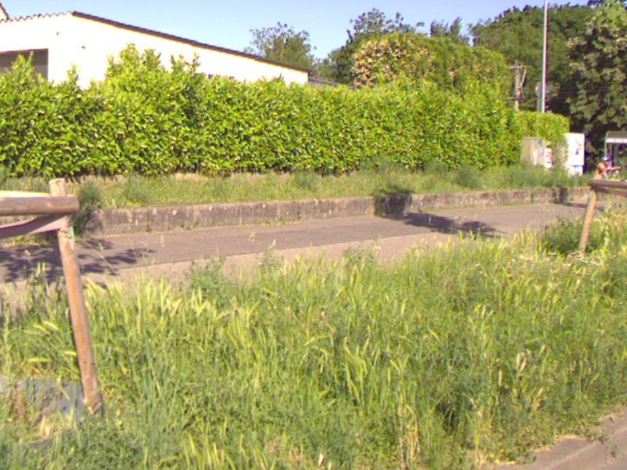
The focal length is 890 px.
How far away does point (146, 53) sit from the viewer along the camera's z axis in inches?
616

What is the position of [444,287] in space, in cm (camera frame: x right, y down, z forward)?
(97, 38, 743)

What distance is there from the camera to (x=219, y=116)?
15573mm

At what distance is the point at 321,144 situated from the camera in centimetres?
1866

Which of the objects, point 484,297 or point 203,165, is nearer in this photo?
point 484,297

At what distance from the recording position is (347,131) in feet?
64.0

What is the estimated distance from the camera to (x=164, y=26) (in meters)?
16.5

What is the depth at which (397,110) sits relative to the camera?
2134 cm

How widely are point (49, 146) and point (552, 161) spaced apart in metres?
18.0

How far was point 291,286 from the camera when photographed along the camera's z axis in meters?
6.78

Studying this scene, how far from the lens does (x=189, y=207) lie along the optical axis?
12.6 m

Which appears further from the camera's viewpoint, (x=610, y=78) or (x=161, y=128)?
(x=610, y=78)

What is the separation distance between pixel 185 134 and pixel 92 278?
276 inches

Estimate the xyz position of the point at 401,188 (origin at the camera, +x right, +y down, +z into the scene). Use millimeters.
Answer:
(1621, -885, 18188)

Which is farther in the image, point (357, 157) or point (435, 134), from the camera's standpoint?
point (435, 134)

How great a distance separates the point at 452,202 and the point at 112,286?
1320 centimetres

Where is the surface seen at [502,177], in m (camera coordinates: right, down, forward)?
(4.51, -1.44, 23.91)

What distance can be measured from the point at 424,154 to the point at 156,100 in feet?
33.7

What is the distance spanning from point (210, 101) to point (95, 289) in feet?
27.3

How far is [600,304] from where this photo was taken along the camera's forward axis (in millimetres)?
7911

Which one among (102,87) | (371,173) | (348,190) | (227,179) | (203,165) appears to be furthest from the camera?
(371,173)

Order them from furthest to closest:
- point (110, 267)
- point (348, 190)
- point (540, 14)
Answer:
point (540, 14) → point (348, 190) → point (110, 267)

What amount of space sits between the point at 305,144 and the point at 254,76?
1814mm
